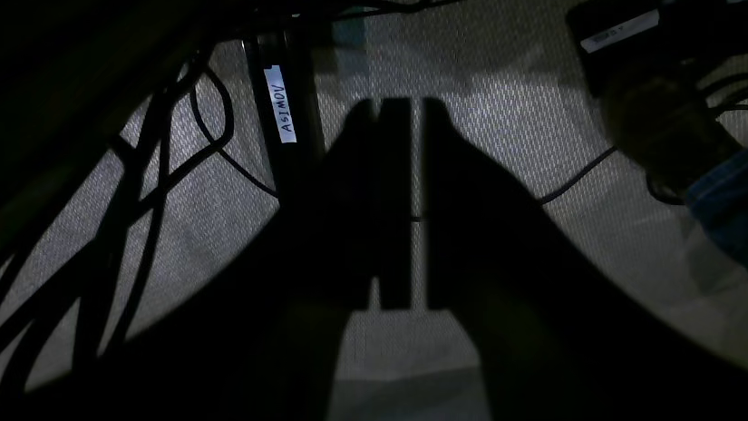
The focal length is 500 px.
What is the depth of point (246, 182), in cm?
64.5
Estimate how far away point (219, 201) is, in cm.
65.6
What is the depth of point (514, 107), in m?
0.612
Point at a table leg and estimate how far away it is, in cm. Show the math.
Position in the image: (281, 105)
Opposite edges: (258, 117), (317, 104)
Apparent span = √((317 − 258)² + (117 − 104)²) = 60 px
Real span ≈ 6.7 cm
Depth = focal length × real span / apparent span = 500 × 6.7 / 60 = 55.8 cm
